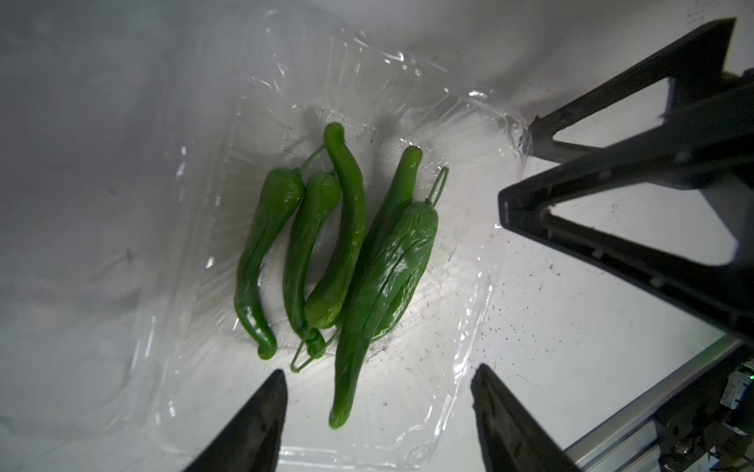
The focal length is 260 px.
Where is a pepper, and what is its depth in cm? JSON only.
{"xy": [394, 271], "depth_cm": 13.3}
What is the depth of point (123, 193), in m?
0.132
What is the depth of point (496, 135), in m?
0.174
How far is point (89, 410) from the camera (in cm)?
14.2
